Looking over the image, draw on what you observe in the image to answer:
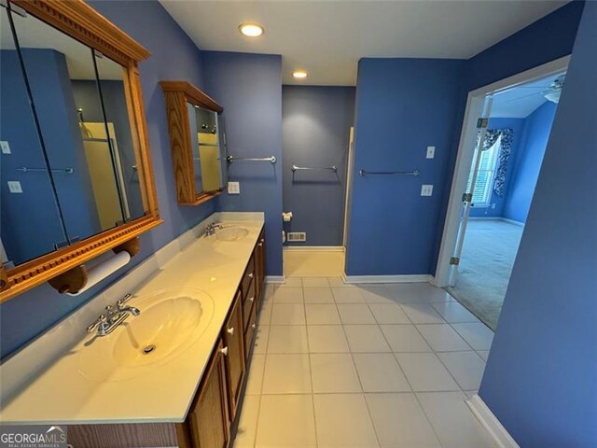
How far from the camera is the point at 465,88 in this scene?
7.74ft

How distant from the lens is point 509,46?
6.18ft

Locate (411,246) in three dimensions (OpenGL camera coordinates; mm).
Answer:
(1367, -276, -2854)

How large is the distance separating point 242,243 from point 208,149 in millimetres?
849

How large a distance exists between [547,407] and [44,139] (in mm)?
2244

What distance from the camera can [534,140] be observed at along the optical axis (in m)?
5.38

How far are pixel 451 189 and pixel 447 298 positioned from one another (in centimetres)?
121

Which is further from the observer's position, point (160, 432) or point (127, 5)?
point (127, 5)

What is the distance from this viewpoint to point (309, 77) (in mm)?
2943

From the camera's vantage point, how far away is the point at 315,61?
2404 mm

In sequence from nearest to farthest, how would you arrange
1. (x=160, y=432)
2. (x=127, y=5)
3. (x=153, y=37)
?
1. (x=160, y=432)
2. (x=127, y=5)
3. (x=153, y=37)

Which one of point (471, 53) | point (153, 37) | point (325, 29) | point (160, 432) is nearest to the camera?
point (160, 432)

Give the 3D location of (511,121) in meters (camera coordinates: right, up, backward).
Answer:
(5.02, 2.40, -5.57)

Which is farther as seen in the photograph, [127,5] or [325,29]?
[325,29]

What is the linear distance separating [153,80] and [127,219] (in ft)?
2.95

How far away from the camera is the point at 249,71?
2.26 metres

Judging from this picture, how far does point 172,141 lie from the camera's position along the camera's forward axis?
1.62 m

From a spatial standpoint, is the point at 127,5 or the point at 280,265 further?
the point at 280,265

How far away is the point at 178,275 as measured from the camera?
1.37m

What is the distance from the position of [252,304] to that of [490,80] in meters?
2.79

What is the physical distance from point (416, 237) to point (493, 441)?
1869 mm

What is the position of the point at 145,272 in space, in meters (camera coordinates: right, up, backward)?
(-0.86, -0.27, -1.33)

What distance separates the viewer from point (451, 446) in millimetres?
1273
